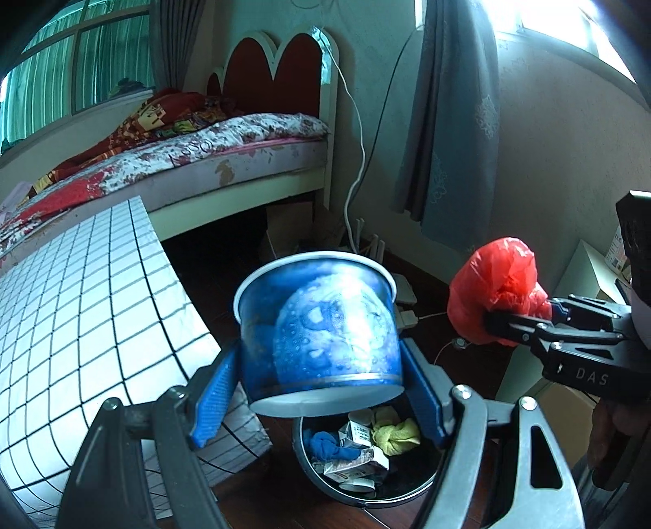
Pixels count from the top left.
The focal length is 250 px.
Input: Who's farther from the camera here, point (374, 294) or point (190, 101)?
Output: point (190, 101)
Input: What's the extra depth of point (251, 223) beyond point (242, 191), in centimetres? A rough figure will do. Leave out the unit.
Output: 30
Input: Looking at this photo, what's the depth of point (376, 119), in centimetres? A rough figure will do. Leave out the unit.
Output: 71
